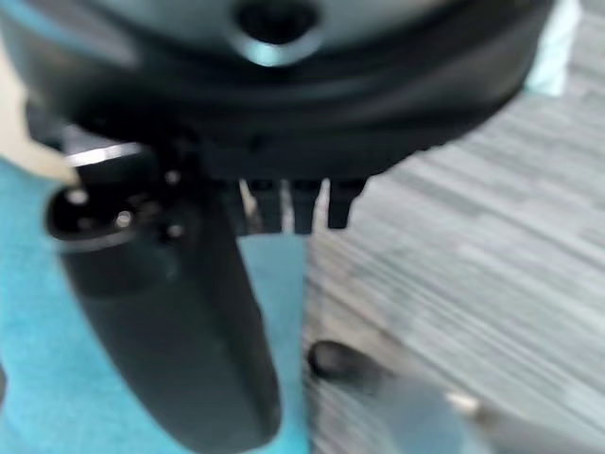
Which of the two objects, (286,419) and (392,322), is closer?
(286,419)

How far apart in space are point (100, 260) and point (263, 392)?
0.224ft

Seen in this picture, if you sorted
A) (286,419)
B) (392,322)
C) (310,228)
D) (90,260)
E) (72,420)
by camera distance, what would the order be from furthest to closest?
(392,322)
(286,419)
(72,420)
(310,228)
(90,260)

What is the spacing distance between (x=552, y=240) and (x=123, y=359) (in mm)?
631

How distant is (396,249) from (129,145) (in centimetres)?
52.4

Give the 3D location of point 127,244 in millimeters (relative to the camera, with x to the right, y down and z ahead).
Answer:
(-36, 2, 59)

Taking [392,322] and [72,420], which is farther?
[392,322]

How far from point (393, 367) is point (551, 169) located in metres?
0.459

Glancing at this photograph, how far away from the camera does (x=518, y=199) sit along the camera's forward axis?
1.701 ft

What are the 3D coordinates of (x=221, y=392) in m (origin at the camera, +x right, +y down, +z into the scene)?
(-0.025, 0.048, 0.089)

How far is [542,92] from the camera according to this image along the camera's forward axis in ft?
1.854

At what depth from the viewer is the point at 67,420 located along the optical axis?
227 millimetres

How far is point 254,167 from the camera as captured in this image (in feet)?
0.220

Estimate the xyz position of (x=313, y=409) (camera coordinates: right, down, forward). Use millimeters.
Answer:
(20, 285, 473)

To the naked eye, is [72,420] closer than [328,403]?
Yes

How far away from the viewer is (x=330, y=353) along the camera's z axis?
494 millimetres

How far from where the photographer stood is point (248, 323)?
0.086 meters

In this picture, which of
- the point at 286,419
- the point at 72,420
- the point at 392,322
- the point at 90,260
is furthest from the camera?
the point at 392,322

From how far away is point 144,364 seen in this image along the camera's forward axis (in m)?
0.076

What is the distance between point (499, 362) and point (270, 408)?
48.9 centimetres

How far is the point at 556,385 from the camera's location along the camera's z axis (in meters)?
0.423

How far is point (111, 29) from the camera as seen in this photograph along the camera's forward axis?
0.040m

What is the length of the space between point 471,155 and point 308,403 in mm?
549
